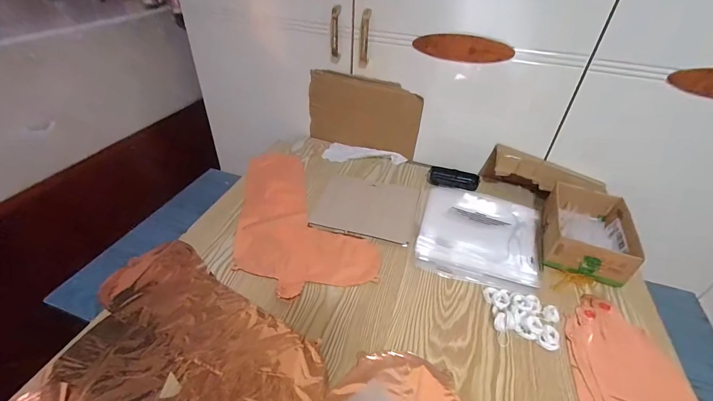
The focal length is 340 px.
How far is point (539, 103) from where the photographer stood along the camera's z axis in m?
0.729

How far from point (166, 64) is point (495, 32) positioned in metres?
0.956

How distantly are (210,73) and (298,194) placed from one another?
1.636 feet

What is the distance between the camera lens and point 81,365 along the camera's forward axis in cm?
42.4

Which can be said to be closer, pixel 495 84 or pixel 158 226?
pixel 158 226

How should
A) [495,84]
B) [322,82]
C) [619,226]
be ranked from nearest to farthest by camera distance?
1. [619,226]
2. [495,84]
3. [322,82]

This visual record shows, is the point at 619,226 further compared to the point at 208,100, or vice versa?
the point at 208,100

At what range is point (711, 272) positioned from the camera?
0.814 meters

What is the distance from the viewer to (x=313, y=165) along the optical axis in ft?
2.645

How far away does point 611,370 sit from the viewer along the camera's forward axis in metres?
0.459

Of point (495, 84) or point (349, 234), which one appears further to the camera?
point (495, 84)

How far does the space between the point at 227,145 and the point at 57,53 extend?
43.3cm

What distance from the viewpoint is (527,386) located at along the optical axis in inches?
17.27

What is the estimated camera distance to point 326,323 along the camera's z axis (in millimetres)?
494

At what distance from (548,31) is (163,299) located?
85.2 centimetres

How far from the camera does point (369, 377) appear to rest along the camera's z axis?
437mm

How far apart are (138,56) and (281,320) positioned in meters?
0.897

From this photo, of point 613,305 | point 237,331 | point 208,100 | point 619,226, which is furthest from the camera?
point 208,100

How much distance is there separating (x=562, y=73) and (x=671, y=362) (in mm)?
527

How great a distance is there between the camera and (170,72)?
1.085 meters

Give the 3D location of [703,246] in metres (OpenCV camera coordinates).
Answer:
(0.854, 0.113, 0.833)

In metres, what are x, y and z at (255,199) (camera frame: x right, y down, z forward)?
(-0.212, -0.002, 0.708)

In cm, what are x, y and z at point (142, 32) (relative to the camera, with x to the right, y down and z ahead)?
(-58.7, -46.0, 92.9)
